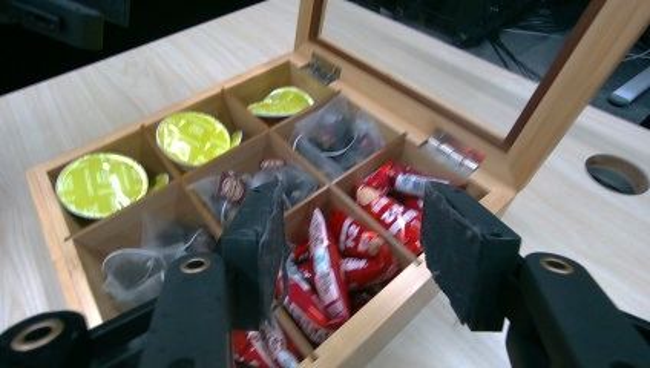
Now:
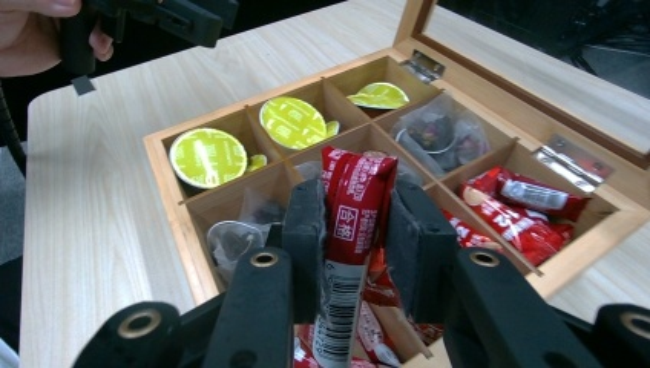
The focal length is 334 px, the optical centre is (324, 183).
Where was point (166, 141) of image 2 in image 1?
[52, 173]
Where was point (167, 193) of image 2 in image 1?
[52, 230]
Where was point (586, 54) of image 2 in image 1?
[502, 37]
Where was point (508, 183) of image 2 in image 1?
[398, 177]
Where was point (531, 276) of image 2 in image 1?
[409, 267]
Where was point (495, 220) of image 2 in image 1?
[383, 215]
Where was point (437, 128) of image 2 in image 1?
[336, 129]
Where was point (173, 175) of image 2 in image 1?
[60, 209]
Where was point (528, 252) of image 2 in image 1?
[411, 243]
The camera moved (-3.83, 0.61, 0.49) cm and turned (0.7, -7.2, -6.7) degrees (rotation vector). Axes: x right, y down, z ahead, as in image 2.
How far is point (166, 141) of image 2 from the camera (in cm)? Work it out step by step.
In image 1: (52, 173)
Lens distortion: small
Corrected for the turn = (52, 173) rotated by (-0.7, 7.2, 6.7) degrees = (118, 151)
Shift in x = 118 − 166 = -48 px
Pixels from centre = 118 − 324 = -206 px
Depth = (focal length × move right − pixels from centre × move ahead) / shift = (334 × (-3.83) − (-206) × 0.49) / (-48) = (-1279.22 − (-100.94)) / (-48) = -1178.28 / (-48) = 24.5 cm
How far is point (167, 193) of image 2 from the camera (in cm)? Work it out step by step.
In image 1: (52, 230)
Lens distortion: small
Corrected for the turn = (52, 230) rotated by (-0.7, 7.2, 6.7) degrees = (112, 203)
Shift in x = 112 − 167 = -55 px
Pixels from centre = 112 − 324 = -212 px
Depth = (focal length × move right − pixels from centre × move ahead) / shift = (334 × (-3.83) − (-212) × 0.49) / (-55) = (-1279.22 − (-103.88)) / (-55) = -1175.34 / (-55) = 21.4 cm
